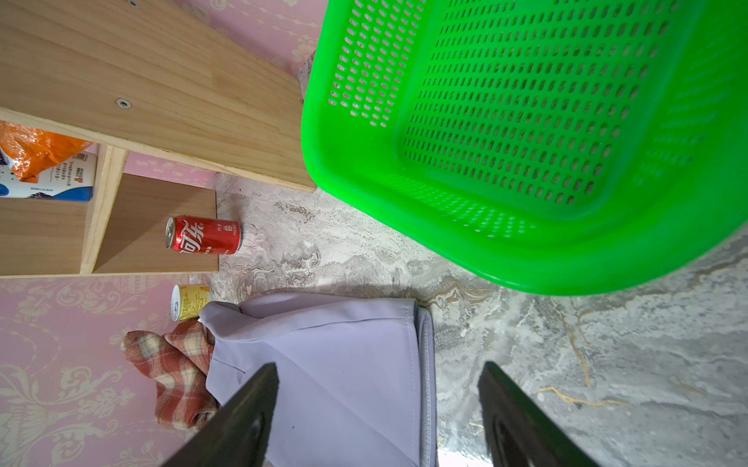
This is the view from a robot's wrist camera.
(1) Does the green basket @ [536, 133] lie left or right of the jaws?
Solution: Right.
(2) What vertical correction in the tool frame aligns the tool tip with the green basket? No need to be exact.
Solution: 60mm up.
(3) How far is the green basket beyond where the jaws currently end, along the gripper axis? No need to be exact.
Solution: 142mm.
